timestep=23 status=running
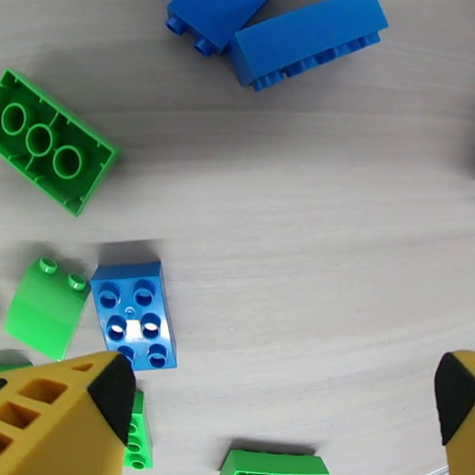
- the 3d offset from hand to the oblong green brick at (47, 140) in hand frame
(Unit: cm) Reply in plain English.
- The fingertips will meet the oblong green brick at (47, 140) after a gripper-frame move of 9.6 cm to the left, 4.3 cm up and 7.7 cm forward.
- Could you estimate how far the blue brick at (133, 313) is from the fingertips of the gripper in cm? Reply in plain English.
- The gap between the jaw tips and the blue brick at (133, 313) is about 8.4 cm.
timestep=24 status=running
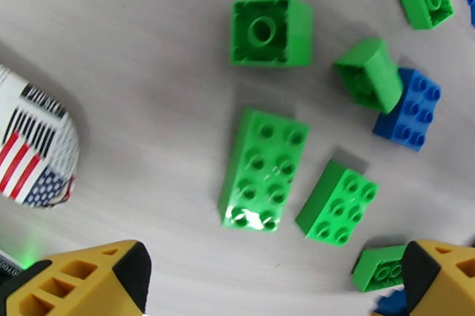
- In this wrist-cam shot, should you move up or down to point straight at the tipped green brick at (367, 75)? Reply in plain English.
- In the gripper's camera frame, the direction toward the tipped green brick at (367, 75) is up.
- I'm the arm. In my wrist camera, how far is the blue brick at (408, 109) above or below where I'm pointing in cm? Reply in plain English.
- On the wrist cam picture, the blue brick at (408, 109) is away from where the fingers aim, vertically, by 1.3 cm up.
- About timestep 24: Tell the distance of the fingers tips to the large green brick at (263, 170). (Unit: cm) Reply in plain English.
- Distance from the fingertips to the large green brick at (263, 170): 6.1 cm.
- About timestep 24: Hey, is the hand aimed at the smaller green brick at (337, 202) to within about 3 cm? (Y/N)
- N
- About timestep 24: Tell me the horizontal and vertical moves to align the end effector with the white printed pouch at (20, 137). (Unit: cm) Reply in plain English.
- You point straight at the white printed pouch at (20, 137) after moving 11.5 cm to the left and 3.3 cm up.
